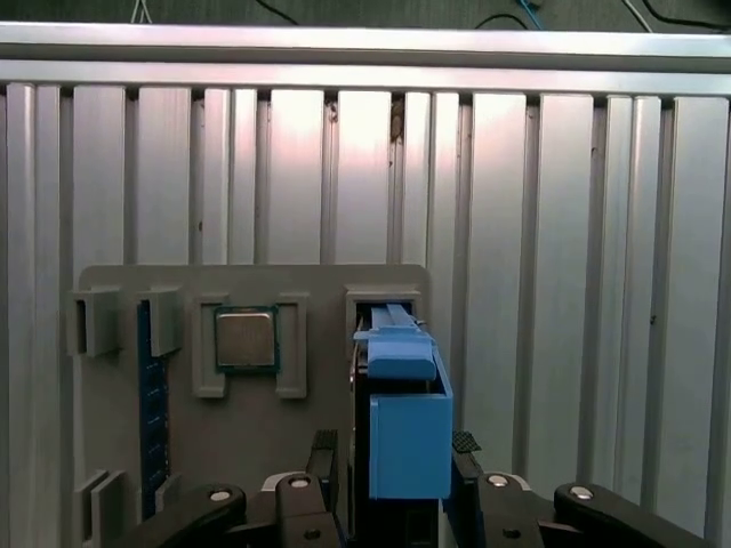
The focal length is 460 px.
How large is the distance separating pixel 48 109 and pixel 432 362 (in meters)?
0.290

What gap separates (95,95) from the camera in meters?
0.271

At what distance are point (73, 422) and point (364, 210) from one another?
0.223 m

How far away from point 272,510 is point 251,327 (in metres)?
0.155

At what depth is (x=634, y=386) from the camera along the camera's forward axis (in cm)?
27.3

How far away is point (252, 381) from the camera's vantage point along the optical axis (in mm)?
267

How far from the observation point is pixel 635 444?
0.899ft

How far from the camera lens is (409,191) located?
27.1 cm

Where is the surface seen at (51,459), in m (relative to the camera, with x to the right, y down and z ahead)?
(-0.194, 0.112, 0.279)

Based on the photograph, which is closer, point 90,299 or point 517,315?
point 90,299

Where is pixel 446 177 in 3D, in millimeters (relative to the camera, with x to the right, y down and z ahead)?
(50, -61, 270)

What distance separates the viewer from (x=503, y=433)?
0.274m

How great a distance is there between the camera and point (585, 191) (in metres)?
0.270

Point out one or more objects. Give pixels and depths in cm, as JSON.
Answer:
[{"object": "square processor chip", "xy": [246, 339], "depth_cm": 25.3}, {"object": "blue memory strip", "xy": [146, 401], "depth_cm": 24.6}]

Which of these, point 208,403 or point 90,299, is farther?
point 208,403

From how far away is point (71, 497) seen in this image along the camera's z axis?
280 mm

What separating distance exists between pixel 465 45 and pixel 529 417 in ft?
0.743
